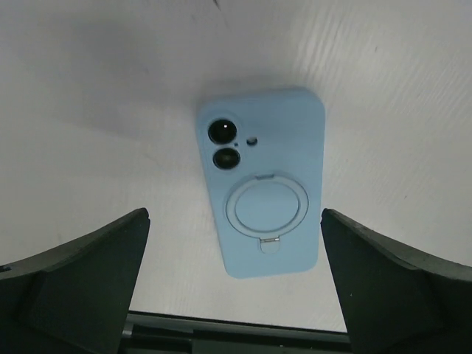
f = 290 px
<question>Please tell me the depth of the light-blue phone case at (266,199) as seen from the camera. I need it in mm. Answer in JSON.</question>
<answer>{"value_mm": 193}</answer>
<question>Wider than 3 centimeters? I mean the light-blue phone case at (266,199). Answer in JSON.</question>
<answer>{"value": true}</answer>
